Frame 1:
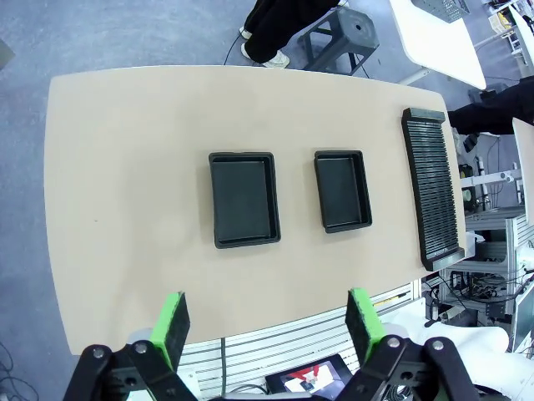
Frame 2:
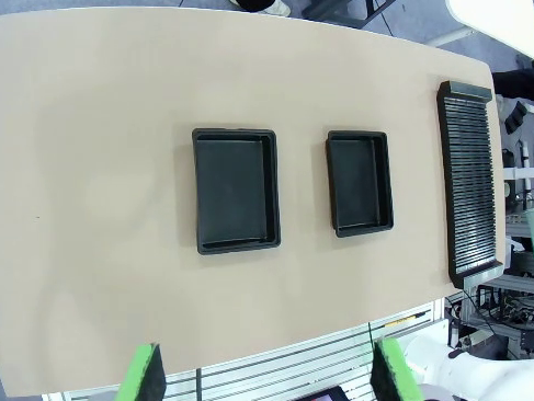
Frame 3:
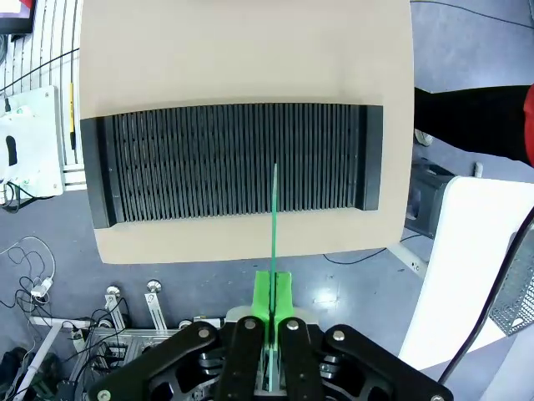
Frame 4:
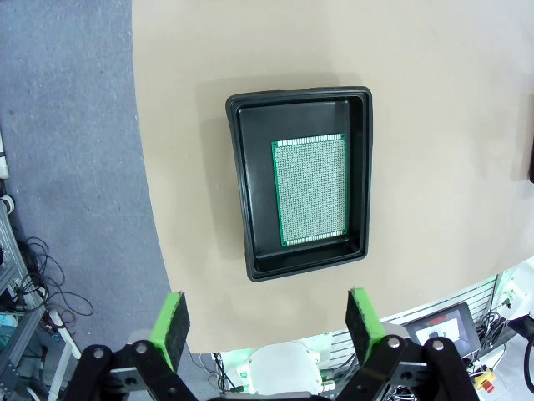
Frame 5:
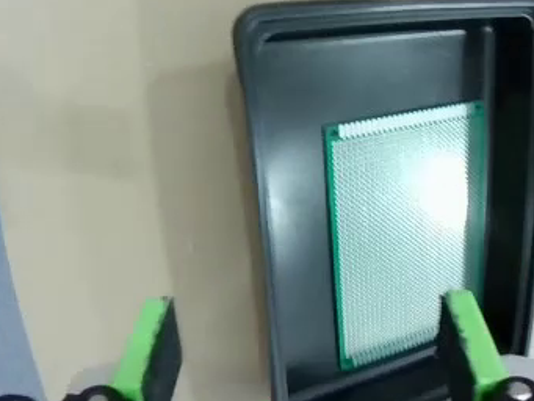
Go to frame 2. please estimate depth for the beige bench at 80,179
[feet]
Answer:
It's 1.8 ft away.
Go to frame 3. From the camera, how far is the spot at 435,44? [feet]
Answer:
4.2 ft or so.
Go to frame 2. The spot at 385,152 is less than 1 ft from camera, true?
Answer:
No.
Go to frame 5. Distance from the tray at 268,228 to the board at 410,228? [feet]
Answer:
Best guess: 0.3 ft.
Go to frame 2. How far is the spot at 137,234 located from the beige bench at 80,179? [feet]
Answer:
Looks like 0.4 ft.
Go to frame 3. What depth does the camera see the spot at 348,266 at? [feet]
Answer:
Around 5.4 ft.
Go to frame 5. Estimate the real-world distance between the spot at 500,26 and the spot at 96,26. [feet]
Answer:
The distance is about 0.6 ft.
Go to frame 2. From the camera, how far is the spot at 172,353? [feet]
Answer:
About 1.9 ft.
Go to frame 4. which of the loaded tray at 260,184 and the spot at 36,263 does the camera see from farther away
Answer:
The spot at 36,263 is further away.
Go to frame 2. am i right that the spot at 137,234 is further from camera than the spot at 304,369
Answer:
No.
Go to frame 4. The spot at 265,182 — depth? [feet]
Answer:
Approximately 1.0 ft.
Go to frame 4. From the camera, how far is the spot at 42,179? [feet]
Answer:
Somewhere near 3.4 ft.
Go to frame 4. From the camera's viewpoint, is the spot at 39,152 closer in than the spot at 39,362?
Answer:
Yes.
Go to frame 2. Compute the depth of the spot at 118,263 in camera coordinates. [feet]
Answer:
Somewhere near 1.8 ft.
